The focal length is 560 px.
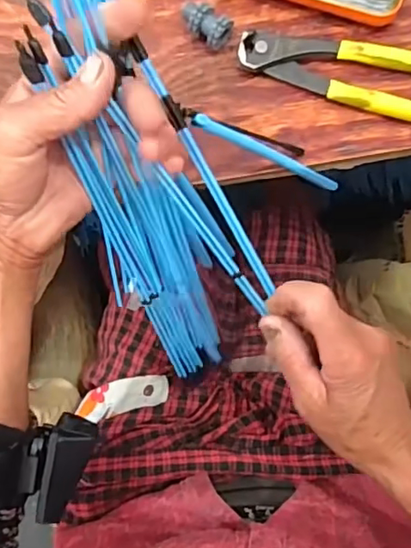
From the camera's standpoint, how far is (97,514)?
1.644 ft

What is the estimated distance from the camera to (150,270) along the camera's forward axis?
0.401 metres

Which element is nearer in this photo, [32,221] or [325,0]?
[32,221]

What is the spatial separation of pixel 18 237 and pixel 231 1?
0.260 meters

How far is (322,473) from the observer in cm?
50.9

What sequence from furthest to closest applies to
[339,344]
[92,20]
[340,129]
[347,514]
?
[347,514], [340,129], [339,344], [92,20]

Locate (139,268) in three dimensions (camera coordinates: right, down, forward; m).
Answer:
(-0.046, -0.003, 0.397)

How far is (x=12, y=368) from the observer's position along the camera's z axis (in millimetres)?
345

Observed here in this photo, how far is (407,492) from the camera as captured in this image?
13.34 inches

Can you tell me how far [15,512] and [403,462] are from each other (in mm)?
252

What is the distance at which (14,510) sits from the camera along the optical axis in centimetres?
35.3

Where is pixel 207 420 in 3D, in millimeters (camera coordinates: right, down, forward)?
(2, 148, 552)

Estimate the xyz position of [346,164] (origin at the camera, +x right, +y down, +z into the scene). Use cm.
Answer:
(10.5, -8.1, 41.4)

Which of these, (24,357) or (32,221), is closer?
(32,221)

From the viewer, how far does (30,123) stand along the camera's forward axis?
0.280 m

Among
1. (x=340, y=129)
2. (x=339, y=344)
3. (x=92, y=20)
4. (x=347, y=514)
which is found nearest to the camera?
(x=92, y=20)

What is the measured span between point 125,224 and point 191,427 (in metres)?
0.262

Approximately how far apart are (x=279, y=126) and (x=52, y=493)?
0.304 m

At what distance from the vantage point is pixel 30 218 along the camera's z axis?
31.9 centimetres

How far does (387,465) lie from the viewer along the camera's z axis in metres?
0.340

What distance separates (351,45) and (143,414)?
36.8 cm

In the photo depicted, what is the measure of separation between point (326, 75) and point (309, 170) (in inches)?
2.88

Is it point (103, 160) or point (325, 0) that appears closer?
point (103, 160)
